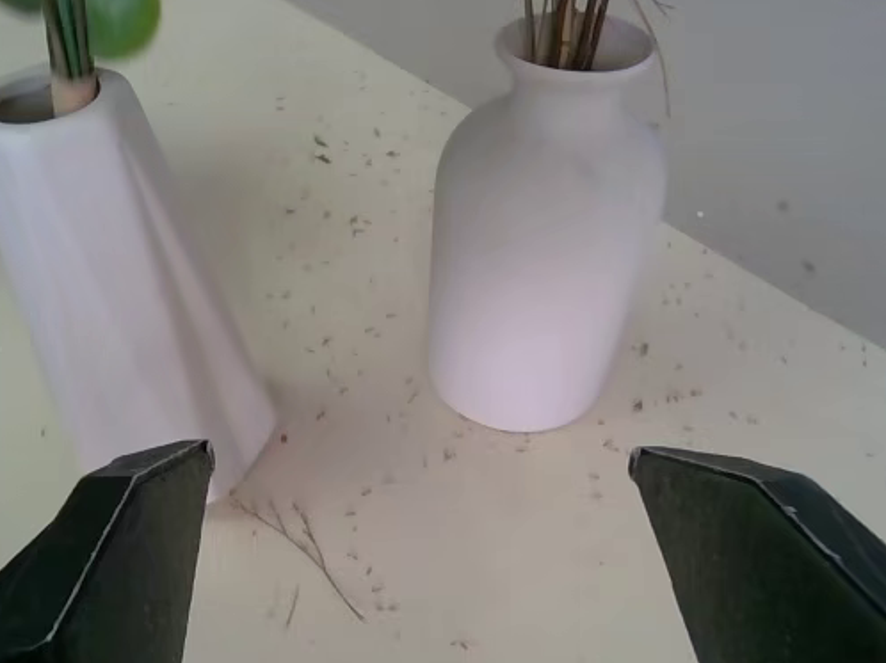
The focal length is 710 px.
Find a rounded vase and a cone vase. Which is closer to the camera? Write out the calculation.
Rounded vase: pixel (539, 271), depth ~ 23.3 cm
Cone vase: pixel (114, 271), depth ~ 19.2 cm
Comparison: 19.2 < 23.3
Closer to the camera: cone vase
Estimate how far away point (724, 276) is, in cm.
36.0
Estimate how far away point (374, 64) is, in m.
0.525
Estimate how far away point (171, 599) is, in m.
0.085
